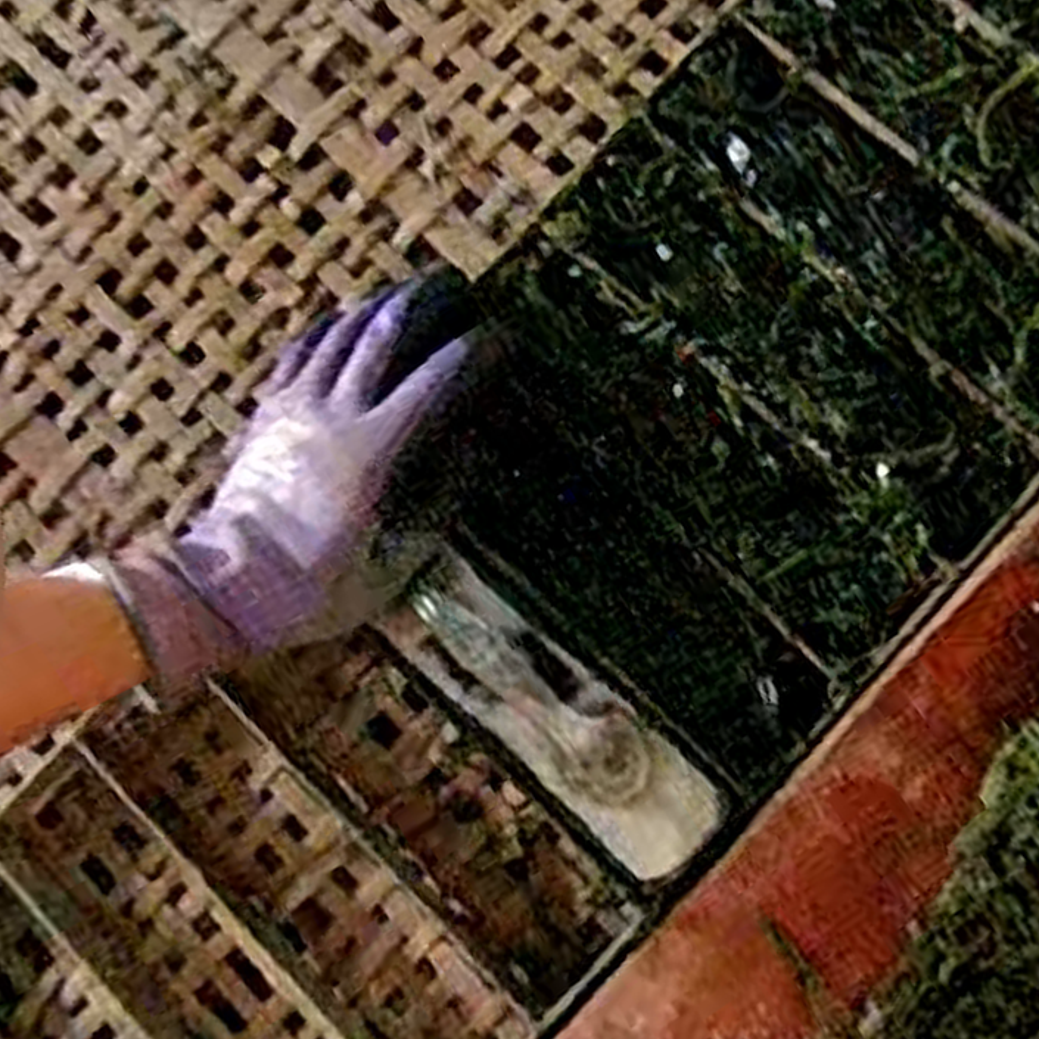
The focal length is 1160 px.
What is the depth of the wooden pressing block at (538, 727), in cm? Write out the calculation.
Edges: (411, 579), (699, 853)
Real size ≈ 15.5 cm
Size in the image = sqrt((699 - 411)^2 + (853 - 579)^2) = 398 px
Depth = focal length * real size / size in the image = 1160 * 15.5 / 398 = 45.2 cm
